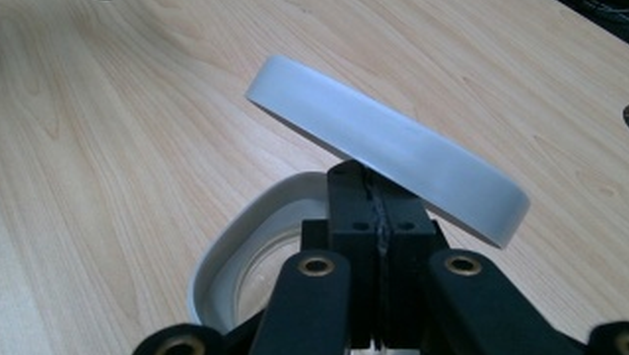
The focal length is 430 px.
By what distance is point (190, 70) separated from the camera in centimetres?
33.9

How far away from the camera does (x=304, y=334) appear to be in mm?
58

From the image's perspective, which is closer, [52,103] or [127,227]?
[127,227]

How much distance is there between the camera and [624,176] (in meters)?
0.30

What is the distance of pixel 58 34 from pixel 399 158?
367mm

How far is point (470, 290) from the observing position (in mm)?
64

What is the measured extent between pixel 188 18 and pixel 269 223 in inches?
10.99

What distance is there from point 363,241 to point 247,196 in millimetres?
204

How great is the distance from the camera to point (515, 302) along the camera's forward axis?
0.201ft

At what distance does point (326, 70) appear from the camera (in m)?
0.35

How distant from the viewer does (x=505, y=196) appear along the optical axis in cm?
8.5

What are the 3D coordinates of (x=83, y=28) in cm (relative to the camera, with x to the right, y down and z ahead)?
(-19.2, -12.4, 35.8)

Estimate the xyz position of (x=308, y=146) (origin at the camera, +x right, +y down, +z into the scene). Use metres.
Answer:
(-0.004, -0.022, 0.303)

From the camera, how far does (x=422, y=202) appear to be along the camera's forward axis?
0.291 ft

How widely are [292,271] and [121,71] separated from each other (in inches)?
12.38

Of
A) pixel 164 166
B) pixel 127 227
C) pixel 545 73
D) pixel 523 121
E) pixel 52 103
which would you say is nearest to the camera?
pixel 127 227

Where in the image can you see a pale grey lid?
[385,142]
